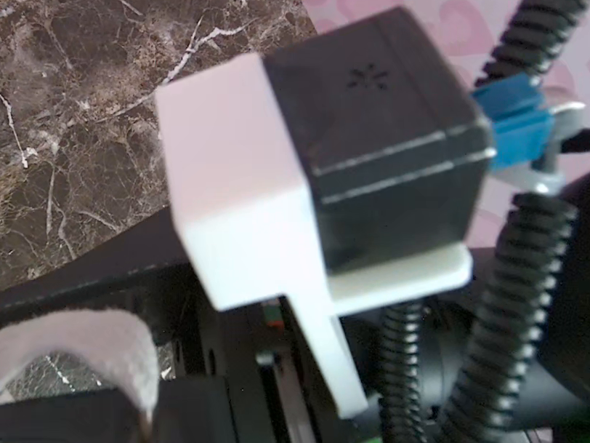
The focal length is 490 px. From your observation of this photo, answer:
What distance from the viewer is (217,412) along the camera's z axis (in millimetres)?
129

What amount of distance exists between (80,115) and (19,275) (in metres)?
0.124

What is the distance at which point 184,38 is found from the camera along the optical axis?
44.3 cm

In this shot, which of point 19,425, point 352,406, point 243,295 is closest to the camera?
point 243,295

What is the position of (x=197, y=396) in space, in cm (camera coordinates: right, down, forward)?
(-2.5, 4.2, 12.9)

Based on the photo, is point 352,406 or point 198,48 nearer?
point 352,406

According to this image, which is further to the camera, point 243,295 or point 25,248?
point 25,248

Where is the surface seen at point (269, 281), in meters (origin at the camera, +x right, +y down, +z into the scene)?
(-0.005, 0.009, 0.087)

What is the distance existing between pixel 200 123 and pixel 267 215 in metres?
0.018

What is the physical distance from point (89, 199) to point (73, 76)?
0.093 metres

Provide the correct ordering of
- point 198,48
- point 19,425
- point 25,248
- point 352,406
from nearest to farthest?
1. point 19,425
2. point 352,406
3. point 25,248
4. point 198,48

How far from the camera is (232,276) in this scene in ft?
0.272

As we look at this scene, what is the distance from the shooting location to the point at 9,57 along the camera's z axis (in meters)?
0.305

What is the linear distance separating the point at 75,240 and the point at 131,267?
22.1 cm

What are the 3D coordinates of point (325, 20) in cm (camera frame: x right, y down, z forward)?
(3.8, -25.4, 68.0)

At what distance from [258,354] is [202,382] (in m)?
0.017

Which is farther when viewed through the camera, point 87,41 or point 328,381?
point 87,41

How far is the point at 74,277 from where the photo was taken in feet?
0.452

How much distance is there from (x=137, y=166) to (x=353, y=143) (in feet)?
1.115

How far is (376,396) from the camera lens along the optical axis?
0.152 metres

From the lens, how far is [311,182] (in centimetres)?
7.2

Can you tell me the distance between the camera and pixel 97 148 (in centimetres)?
35.6

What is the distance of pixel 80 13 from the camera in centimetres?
35.6
